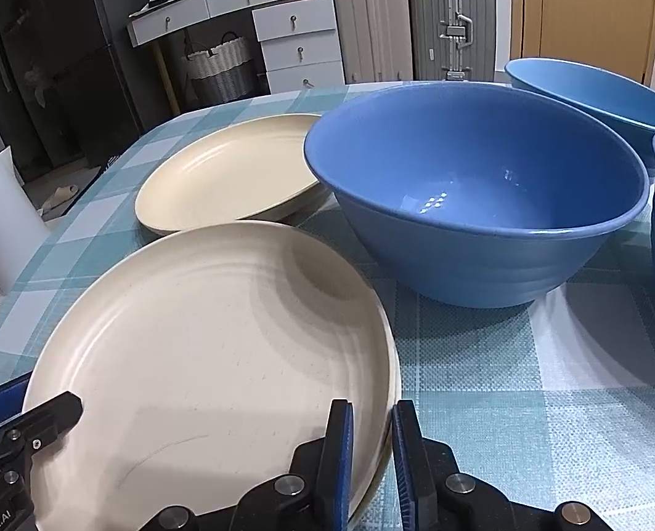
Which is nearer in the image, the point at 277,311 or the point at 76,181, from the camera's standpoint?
the point at 277,311

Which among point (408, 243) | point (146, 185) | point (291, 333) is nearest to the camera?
point (408, 243)

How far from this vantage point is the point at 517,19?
1.762 m

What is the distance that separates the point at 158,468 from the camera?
0.140m

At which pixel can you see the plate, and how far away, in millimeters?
(215, 362), 177 millimeters

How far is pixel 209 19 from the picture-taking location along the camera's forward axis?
161.7 cm

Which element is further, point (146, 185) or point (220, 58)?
point (220, 58)

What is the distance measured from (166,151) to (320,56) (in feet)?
4.926

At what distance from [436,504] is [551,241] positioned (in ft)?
0.316

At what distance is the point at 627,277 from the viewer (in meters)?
0.200

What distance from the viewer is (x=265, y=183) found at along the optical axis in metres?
0.344

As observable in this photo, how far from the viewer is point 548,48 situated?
72.36 inches

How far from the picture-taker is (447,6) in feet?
4.472

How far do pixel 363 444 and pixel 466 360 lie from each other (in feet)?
0.269

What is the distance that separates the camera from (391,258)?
0.168 m

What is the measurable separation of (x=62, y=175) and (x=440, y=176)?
2.926 meters

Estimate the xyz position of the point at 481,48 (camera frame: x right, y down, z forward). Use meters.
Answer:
(0.693, -1.077, 1.484)

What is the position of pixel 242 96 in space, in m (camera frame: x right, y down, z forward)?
(-0.487, -0.952, 1.919)
